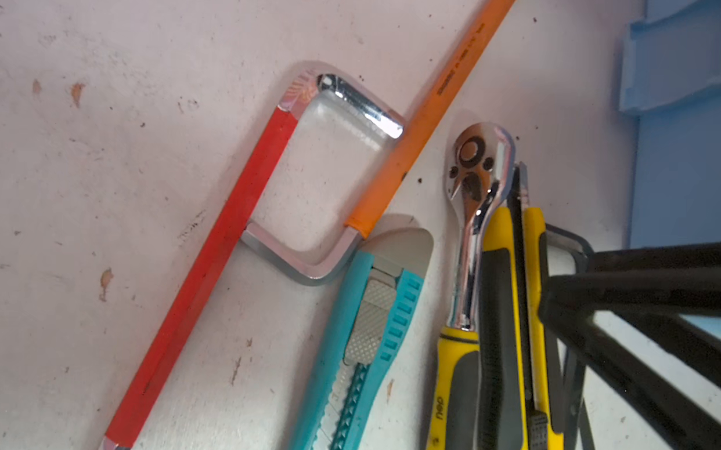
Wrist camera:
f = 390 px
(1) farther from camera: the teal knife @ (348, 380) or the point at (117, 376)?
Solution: My answer is the teal knife @ (348, 380).
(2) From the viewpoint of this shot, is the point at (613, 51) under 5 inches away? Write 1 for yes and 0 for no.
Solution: 0
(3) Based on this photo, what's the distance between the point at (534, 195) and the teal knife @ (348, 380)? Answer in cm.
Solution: It comes to 13.6 centimetres.
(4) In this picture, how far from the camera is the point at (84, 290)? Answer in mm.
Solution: About 122 millimetres from the camera.
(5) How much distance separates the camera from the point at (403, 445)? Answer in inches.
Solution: Estimated at 6.7 inches.
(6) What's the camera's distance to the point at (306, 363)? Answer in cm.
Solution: It's 15.6 centimetres away.
